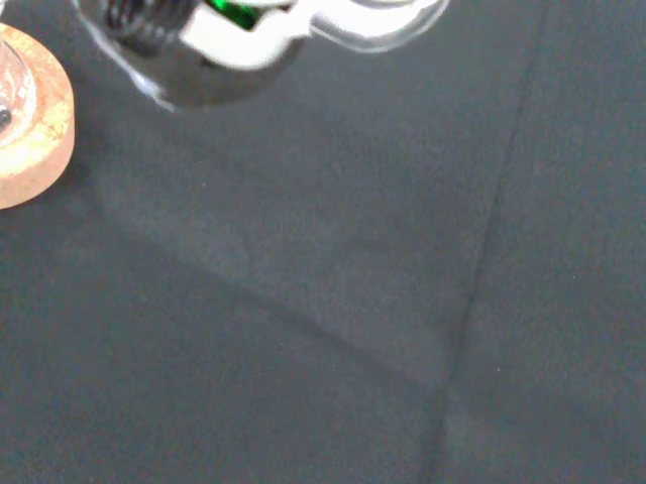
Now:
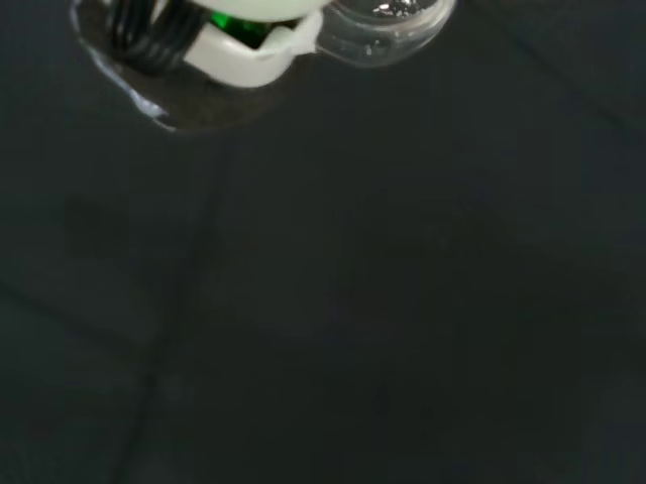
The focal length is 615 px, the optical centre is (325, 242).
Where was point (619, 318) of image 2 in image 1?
out of view
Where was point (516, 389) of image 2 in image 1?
out of view
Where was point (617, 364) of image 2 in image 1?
out of view
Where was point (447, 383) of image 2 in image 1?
out of view
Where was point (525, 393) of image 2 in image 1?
out of view
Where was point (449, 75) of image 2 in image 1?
out of view
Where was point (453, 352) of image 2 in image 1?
out of view
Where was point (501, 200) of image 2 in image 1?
out of view
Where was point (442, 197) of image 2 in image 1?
out of view
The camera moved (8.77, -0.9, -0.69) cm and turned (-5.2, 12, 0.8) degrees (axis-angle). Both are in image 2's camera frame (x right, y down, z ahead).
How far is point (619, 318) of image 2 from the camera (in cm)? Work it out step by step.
Match in image 1: out of view, so can't triangulate
Estimated depth ≈ 56.6 cm
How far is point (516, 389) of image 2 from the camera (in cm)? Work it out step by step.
Match in image 1: out of view, so can't triangulate
Estimated depth ≈ 46.9 cm
